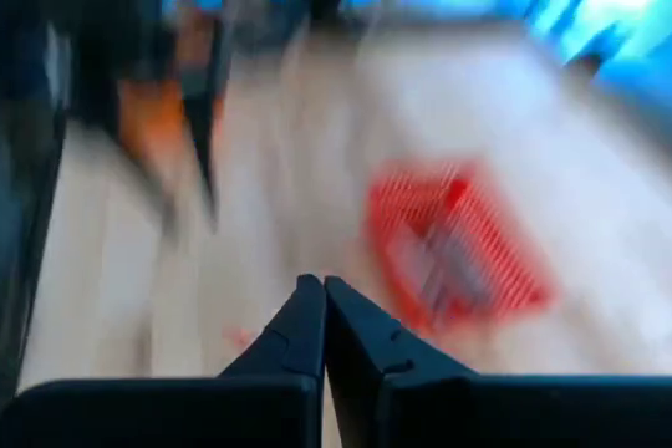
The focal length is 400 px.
What's the range from the camera to the red basket?
a. 26 centimeters b. 36 centimeters
b.

Any idea how wide the red basket is?
a. 25 centimeters b. 12 centimeters c. 52 centimeters
b.

